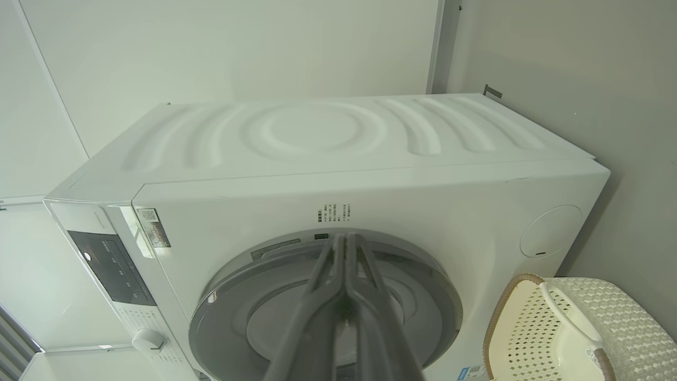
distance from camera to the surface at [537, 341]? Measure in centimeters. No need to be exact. That's 59 cm.
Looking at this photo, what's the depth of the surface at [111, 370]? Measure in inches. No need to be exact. Maybe 52 in.
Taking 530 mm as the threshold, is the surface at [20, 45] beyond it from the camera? yes
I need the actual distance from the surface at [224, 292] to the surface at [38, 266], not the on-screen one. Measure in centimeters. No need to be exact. Best guess: 122 cm.
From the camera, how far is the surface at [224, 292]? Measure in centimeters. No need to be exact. Maybe 42 cm.
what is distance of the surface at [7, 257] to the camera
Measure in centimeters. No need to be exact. Roughly 112 cm.
